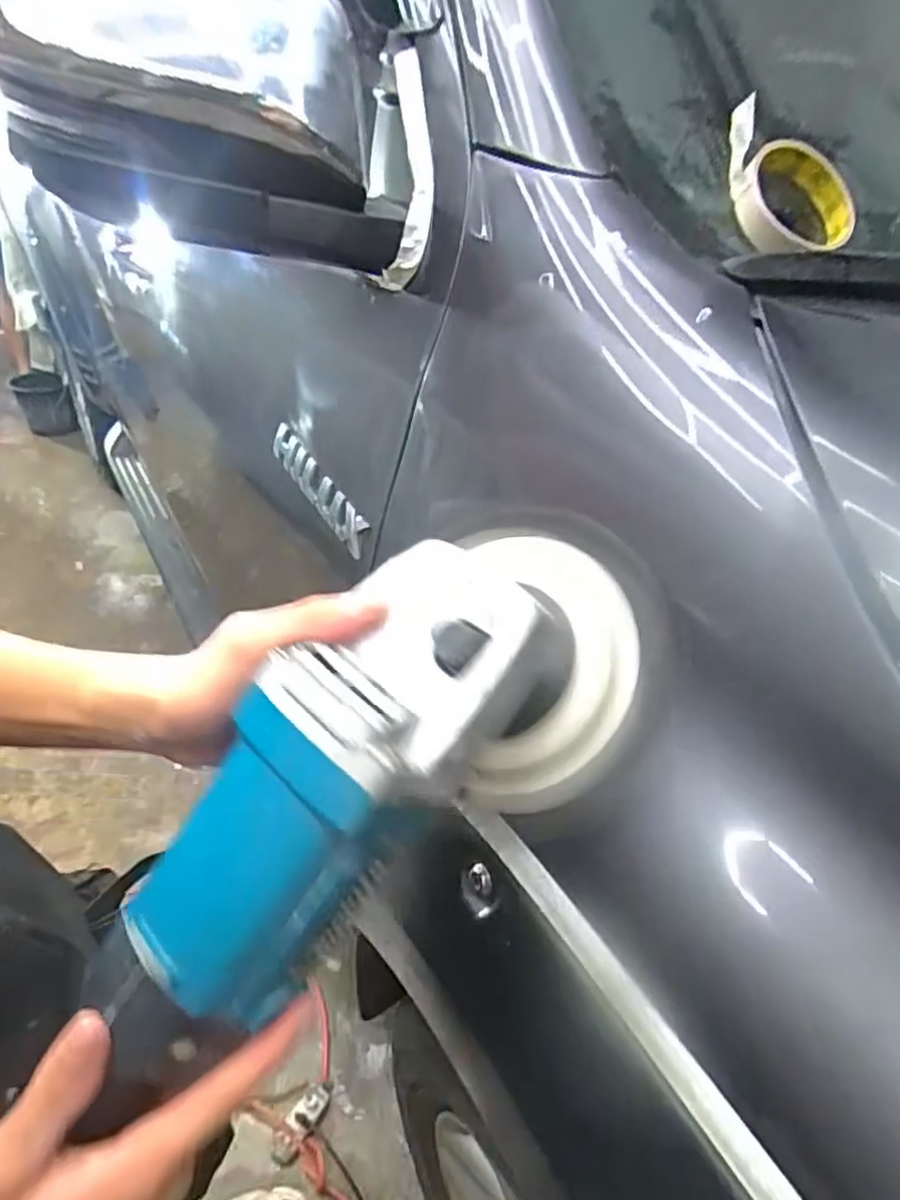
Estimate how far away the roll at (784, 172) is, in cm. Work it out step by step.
Edges: (756, 93), (757, 254)
Actual span ≈ 11.5 cm
Span in the image = √((757 - 756)² + (254 - 93)²) = 161 px
Focal length ≈ 660 px
Distance = focal length × actual span / span in the image = 660 × 11.5 / 161 = 47.1 cm
